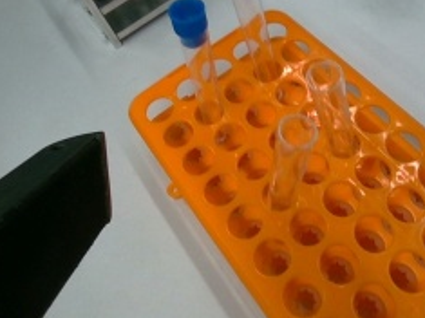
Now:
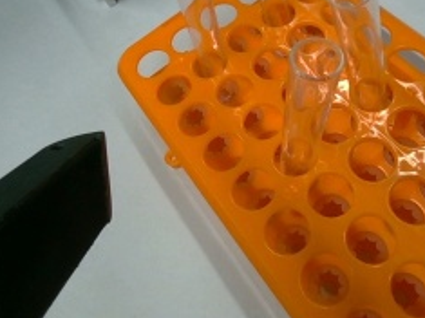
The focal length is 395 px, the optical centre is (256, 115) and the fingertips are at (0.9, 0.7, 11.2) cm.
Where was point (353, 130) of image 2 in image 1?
[327, 174]
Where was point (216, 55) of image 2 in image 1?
[214, 104]
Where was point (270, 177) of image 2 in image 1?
[258, 210]
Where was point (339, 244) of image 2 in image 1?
[313, 268]
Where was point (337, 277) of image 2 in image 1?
[312, 295]
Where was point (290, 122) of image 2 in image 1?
[277, 166]
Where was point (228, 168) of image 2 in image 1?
[224, 203]
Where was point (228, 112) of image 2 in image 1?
[225, 156]
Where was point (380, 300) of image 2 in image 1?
[346, 314]
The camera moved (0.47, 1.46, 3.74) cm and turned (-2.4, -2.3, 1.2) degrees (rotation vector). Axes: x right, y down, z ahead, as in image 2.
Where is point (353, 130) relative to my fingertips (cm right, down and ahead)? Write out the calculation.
Same point in image 1: (327, 174)
Lens distortion: small
With the camera's turn undone = (327, 174) rotated by (2.4, 2.3, -1.2) degrees = (344, 156)
Shift in y = 156 - 130 = 26 px
Pixels from centre = 156 - 115 = 41 px
Depth = (focal length * move down - pixels from centre * move ahead) / shift = (395 * 1.46 - 41 * 3.74) / 26 = (576.7 - 153.34) / 26 = 423.36 / 26 = 16.3 cm
Right of the camera = (x - centre x) * depth / focal length = (353 - 256) * 16.3 / 395 = 4.0 cm
Down from the camera = (y - centre y) * depth / focal length = (130 - 115) * 16.3 / 395 = 0.6 cm
Offset = (right, down, depth) - fingertips = (4.0, 0.6, 16.3) - (0.9, 0.7, 11.2) = (3.1, -0.1, 5.1) cm
Between the fingers? no
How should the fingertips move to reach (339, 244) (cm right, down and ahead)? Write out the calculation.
Same point in image 1: (313, 268)
Lens distortion: small
With the camera's turn undone = (313, 268) rotated by (2.4, 2.3, -1.2) degrees = (331, 249)
Shift in x = 331 - 339 = -8 px, too small to triangulate
Depth by eye ≈ 14.8 cm
Right of the camera = (x - centre x) * depth / focal length = (339 - 256) * 14.8 / 395 = 3.1 cm
Down from the camera = (y - centre y) * depth / focal length = (244 - 115) * 14.8 / 395 = 4.8 cm
Offset = (right, down, depth) - fingertips = (3.1, 4.8, 14.8) - (0.9, 0.7, 11.2) = (2.2, 4.1, 3.6) cm
Between the fingers? no
